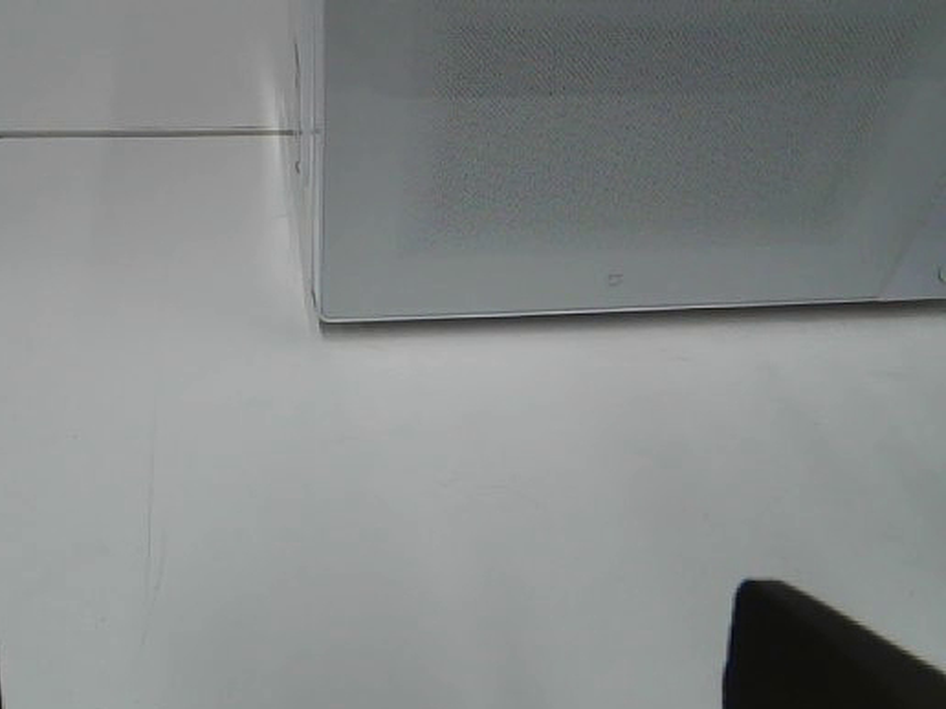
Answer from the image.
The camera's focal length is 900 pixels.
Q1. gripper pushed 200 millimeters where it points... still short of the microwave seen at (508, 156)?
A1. yes

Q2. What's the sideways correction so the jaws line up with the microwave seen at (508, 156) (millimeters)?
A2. About 86 millimeters to the right, I think.

